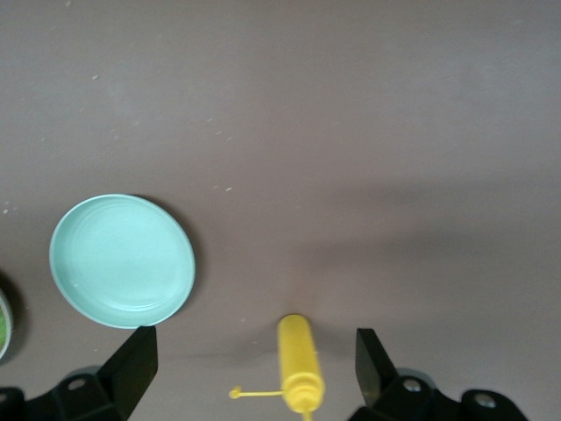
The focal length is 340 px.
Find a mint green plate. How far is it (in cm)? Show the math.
Pixel: (121, 256)
Endpoints: (50, 260), (194, 260)
Size in the image = 194 - 50 = 144 px
Real size ~ 20.1 cm
Depth = focal length * real size / size in the image = 340 * 20.1 / 144 = 47.5 cm
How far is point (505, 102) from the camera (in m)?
0.45
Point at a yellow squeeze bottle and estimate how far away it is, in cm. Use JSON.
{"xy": [302, 386], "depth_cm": 37.5}
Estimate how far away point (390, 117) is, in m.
0.45
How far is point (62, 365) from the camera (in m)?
0.53
